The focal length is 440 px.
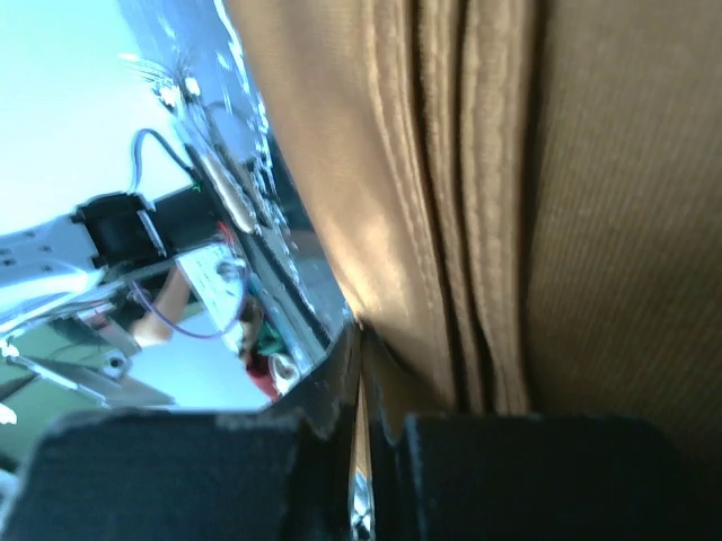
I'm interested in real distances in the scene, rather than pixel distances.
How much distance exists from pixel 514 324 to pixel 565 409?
1.7 centimetres

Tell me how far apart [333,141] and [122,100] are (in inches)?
28.08

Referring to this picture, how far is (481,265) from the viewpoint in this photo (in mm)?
69

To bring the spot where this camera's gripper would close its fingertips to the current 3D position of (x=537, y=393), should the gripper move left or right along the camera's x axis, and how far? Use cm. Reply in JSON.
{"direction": "right", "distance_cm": 3.1}

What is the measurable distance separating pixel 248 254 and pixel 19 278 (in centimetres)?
19.6

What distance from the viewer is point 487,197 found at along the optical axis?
0.061 meters

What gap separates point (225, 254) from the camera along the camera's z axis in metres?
0.876

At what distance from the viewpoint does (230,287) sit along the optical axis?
34.93 inches

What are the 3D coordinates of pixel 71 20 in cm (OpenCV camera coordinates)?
(-38.2, -33.1, 56.7)

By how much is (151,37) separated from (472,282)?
15.94 inches

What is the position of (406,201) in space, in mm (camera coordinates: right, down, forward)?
(7, -13, 79)

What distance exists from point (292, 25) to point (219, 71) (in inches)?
4.56

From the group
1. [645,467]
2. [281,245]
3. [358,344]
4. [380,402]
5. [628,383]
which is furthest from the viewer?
[281,245]

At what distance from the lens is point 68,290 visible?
41.6 cm

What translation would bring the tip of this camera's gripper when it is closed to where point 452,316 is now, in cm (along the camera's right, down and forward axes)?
(1.9, -1.1, -6.0)

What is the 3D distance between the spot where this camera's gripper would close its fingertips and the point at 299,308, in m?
0.178

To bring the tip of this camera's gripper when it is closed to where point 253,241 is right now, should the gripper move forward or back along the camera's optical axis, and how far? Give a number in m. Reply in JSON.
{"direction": "forward", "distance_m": 0.247}

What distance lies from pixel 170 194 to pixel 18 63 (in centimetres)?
31.7

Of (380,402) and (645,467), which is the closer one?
(645,467)

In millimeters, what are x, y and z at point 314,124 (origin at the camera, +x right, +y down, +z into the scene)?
(-11, -34, 99)

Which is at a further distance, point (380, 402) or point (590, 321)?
point (380, 402)

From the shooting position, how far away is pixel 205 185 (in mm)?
483

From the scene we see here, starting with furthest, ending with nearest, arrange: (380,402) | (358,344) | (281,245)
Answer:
(281,245) → (358,344) → (380,402)

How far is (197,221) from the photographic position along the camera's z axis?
478mm

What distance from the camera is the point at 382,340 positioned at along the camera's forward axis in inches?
5.17

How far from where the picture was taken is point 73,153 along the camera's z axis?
2.215 feet

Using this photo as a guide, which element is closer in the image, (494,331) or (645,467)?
(645,467)
